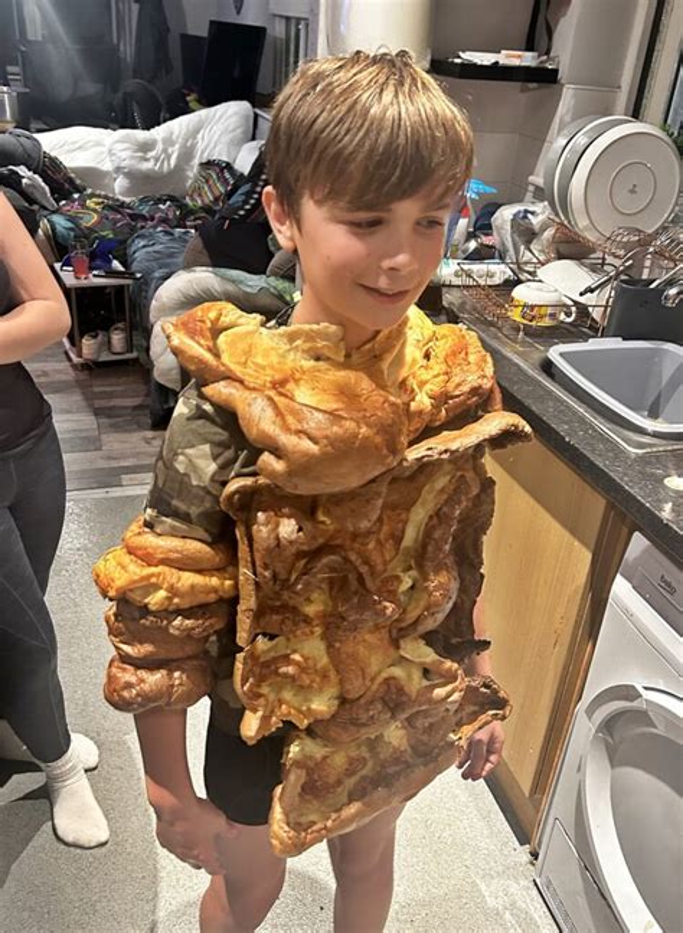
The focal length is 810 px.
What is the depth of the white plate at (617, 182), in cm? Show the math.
Endpoints: (625, 122), (625, 230)
Physical size ~ 24.7 cm
Size in the image = 230 - 122 = 108 px
Distance from the camera = focal length * physical size / size in the image = 810 * 24.7 / 108 = 185.2 cm
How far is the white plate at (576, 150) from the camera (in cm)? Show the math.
Endpoints: (629, 117), (564, 224)
Physical size ~ 29.7 cm
Size in the image = sqrt((629 - 564)**2 + (224 - 117)**2) = 125 px
Distance from the camera = focal length * physical size / size in the image = 810 * 29.7 / 125 = 192.5 cm
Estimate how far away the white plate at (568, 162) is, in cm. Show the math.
Endpoints: (594, 116), (565, 226)
Physical size ~ 28.1 cm
Size in the image = sqrt((594 - 565)**2 + (226 - 116)**2) = 114 px
Distance from the camera = focal length * physical size / size in the image = 810 * 28.1 / 114 = 199.7 cm
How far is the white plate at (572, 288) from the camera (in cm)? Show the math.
Endpoints: (537, 269), (603, 317)
Physical size ~ 20.4 cm
Size in the image = sqrt((603 - 537)**2 + (317 - 269)**2) = 82 px
Distance from the camera = focal length * physical size / size in the image = 810 * 20.4 / 82 = 201.5 cm
